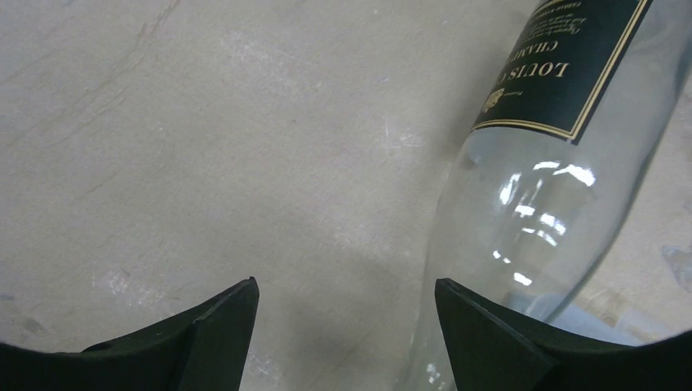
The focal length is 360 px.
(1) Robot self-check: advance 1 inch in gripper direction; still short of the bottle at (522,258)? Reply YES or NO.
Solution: YES
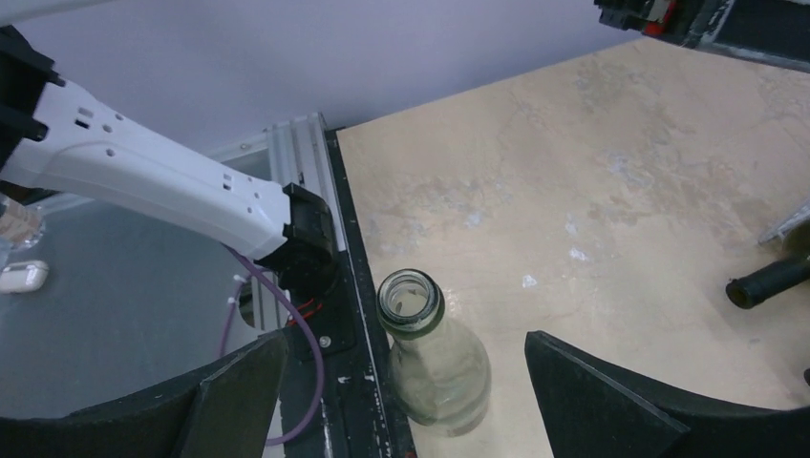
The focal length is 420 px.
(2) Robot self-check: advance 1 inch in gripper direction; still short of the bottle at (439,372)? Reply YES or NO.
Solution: YES
